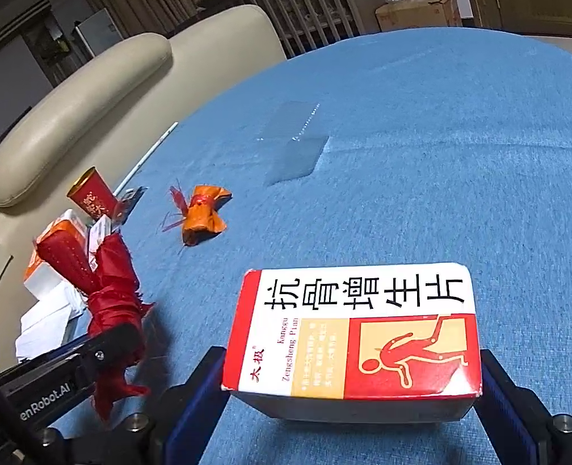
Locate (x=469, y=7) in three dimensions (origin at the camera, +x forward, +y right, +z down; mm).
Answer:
(1801, 1171, -1602)

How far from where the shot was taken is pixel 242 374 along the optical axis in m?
0.10

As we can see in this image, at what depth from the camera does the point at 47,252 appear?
0.19 m

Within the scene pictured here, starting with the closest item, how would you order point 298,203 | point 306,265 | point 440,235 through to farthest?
point 440,235
point 306,265
point 298,203

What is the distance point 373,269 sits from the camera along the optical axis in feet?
0.36

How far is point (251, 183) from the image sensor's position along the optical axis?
0.38 m

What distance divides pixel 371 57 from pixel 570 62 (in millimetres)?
312

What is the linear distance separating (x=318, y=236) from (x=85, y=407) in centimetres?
27.5

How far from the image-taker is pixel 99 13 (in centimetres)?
328.9

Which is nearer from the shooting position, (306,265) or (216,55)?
(306,265)

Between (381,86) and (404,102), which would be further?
(381,86)

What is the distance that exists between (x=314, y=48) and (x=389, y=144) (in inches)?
82.09

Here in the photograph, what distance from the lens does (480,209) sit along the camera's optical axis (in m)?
0.21

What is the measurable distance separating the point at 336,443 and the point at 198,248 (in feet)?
0.77

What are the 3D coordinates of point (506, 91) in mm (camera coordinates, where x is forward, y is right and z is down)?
(296, 227, -158)

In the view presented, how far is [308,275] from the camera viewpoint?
0.380 feet

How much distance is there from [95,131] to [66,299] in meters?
0.41

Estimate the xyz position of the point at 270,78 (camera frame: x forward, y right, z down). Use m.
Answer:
(0.652, -0.039, -0.307)

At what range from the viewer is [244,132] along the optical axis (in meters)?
0.50

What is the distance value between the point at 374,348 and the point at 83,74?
0.77 metres

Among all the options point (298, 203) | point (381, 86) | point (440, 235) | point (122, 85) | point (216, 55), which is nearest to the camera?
point (440, 235)

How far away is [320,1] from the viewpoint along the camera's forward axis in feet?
5.75

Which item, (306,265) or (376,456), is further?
(306,265)
